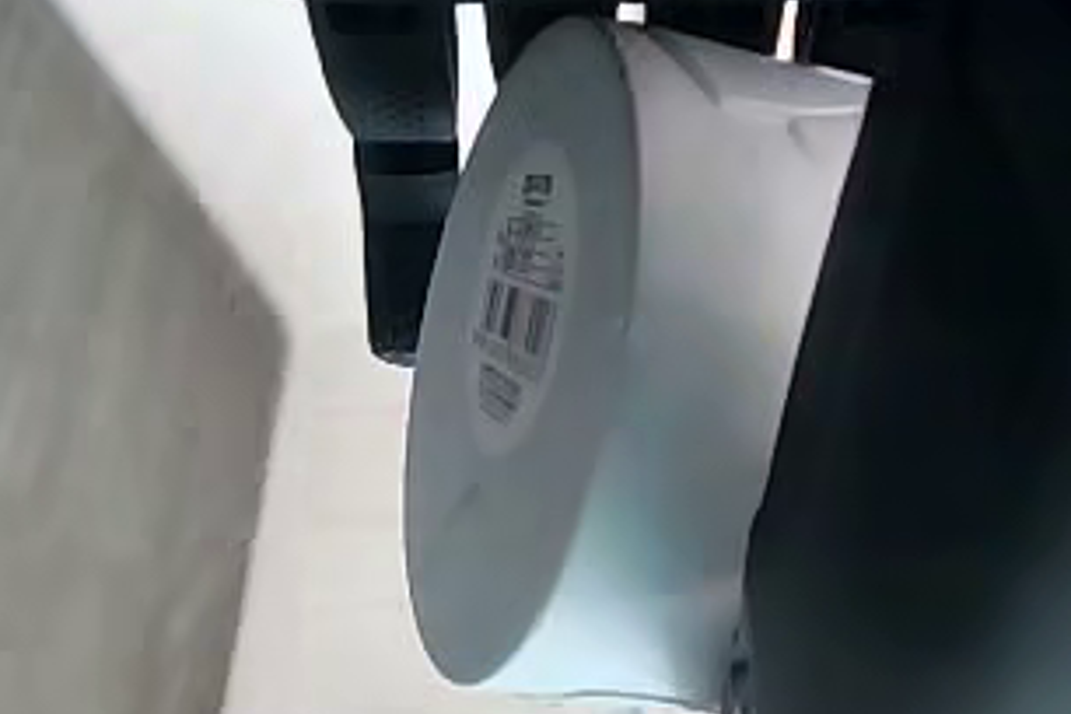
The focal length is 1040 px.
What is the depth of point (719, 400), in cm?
7.5
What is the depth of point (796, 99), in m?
0.088
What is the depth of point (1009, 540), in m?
0.049
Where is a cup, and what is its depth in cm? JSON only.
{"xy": [610, 400], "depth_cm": 7.5}
